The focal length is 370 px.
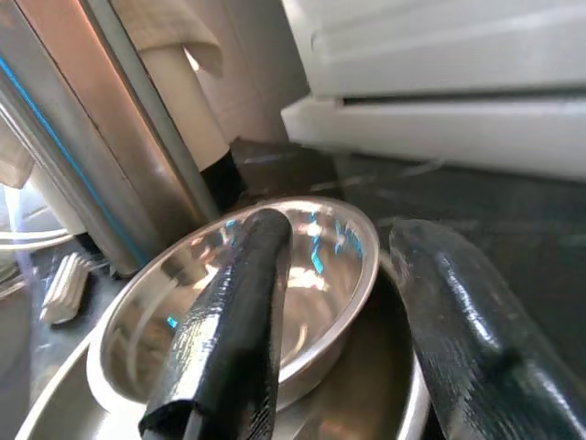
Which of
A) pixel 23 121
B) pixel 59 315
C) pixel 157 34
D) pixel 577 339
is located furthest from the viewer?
pixel 157 34

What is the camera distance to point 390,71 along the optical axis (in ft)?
1.219

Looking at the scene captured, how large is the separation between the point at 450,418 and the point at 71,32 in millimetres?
315

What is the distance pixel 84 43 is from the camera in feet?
0.866

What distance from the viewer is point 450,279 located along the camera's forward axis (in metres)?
0.068

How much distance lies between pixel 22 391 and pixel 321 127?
0.414 metres

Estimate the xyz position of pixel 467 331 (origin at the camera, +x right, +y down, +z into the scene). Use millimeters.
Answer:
(29, 19, 61)

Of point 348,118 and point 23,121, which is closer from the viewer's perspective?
point 23,121

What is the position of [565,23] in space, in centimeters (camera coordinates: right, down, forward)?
(18.2, -12.8, 24.5)

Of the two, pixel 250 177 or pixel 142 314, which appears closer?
pixel 142 314

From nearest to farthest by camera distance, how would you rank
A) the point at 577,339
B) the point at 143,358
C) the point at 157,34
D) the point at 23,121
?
the point at 577,339
the point at 143,358
the point at 23,121
the point at 157,34

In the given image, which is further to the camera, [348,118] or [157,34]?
[348,118]

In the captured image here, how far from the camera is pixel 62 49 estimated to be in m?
0.260

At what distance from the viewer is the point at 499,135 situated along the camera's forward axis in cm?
30.5

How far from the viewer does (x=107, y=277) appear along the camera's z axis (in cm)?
35.8

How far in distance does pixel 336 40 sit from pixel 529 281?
0.319 metres

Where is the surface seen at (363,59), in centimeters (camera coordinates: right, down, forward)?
(7.5, -16.5, 39.0)

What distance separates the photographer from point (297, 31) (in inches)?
17.47

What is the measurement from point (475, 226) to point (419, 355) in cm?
19.2

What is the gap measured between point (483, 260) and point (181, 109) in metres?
0.395

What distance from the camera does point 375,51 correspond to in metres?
0.371

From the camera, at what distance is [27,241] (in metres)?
0.436

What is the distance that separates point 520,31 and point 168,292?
0.997 feet
